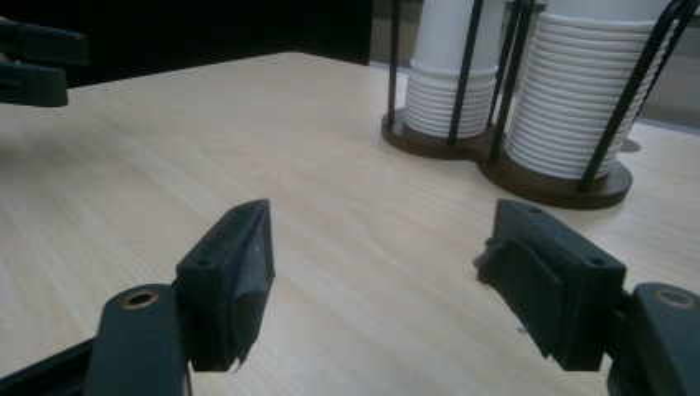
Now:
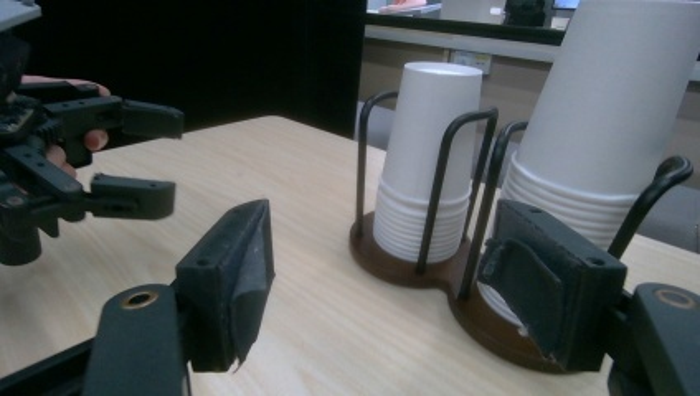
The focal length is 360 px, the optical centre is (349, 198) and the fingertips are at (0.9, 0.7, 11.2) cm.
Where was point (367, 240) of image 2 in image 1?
[398, 125]
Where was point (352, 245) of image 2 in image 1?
[385, 129]
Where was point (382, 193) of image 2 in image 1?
[414, 74]
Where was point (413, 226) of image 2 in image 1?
[444, 100]
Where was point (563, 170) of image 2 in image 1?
[591, 3]
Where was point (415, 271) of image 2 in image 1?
[446, 143]
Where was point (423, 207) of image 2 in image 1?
[454, 78]
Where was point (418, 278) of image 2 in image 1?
[449, 147]
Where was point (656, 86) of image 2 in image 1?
out of view
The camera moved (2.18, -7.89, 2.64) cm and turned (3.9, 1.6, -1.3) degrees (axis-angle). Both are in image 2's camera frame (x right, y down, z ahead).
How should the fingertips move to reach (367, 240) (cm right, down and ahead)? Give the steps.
Match in image 1: (398, 125)
Lens distortion: small
Without the rotation = (398, 125) rotated by (-3.9, -1.6, 1.3) degrees = (389, 151)
Shift in y = 151 - 240 = -89 px
Pixels from centre = 151 - 198 = -47 px
Depth = (focal length × move down - pixels from centre × move ahead) / shift = (360 × (-7.89) - (-47) × 2.64) / (-89) = (-2840.4 - (-124.08)) / (-89) = -2716.32 / (-89) = 30.5 cm
Right of the camera = (x - centre x) × depth / focal length = (367 - 349) × 30.5 / 360 = 1.5 cm
Down from the camera = (y - centre y) × depth / focal length = (240 - 198) × 30.5 / 360 = 3.6 cm
Offset = (right, down, depth) - fingertips = (1.5, 3.6, 30.5) - (0.9, 0.7, 11.2) = (0.6, 2.9, 19.3) cm
Between the fingers? no
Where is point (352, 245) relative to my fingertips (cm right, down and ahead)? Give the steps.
Match in image 1: (385, 129)
Lens distortion: small
Without the rotation = (385, 129) rotated by (-3.9, -1.6, 1.3) degrees = (376, 155)
Shift in y = 155 - 245 = -90 px
Pixels from centre = 155 - 198 = -43 px
Depth = (focal length × move down - pixels from centre × move ahead) / shift = (360 × (-7.89) - (-43) × 2.64) / (-90) = (-2840.4 - (-113.52)) / (-90) = -2726.88 / (-90) = 30.3 cm
Right of the camera = (x - centre x) × depth / focal length = (352 - 349) × 30.3 / 360 = 0.3 cm
Down from the camera = (y - centre y) × depth / focal length = (245 - 198) × 30.3 / 360 = 4.0 cm
Offset = (right, down, depth) - fingertips = (0.3, 4.0, 30.3) - (0.9, 0.7, 11.2) = (-0.6, 3.3, 19.1) cm
Between the fingers? no
